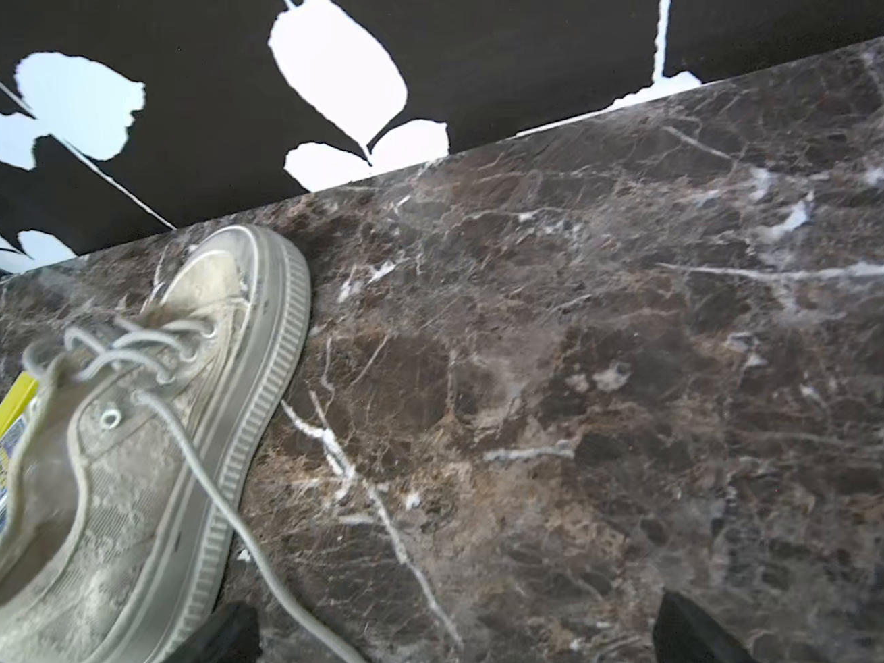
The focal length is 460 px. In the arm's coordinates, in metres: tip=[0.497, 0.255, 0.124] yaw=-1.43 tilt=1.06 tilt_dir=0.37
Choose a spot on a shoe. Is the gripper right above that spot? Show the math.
Shoe: at (93, 589)
Going straight down, the gripper lands at: (549, 641)
Offset right in the image ≈ -0.180 m
Offset up in the image ≈ 0.015 m
Image right, in the arm's axes = (cos(yaw), sin(yaw)) = (cos(-1.43), sin(-1.43)) = (0.140, -0.990)
Image up, in the arm's axes = (-sin(yaw), cos(yaw)) = (0.990, 0.140)
Move = offset right · image right + offset up · image up = -0.180 · (0.140, -0.990) + 0.015 · (0.990, 0.140) = (-0.010, 0.180) m
Target = tip + move = (0.497, 0.255) + (-0.010, 0.180) = (0.487, 0.435) m
Length of the move = √((-0.010)² + 0.180²) = 0.180 m
Lined up (within 0.02 m)? 0.180 ≥ 0.02, so no
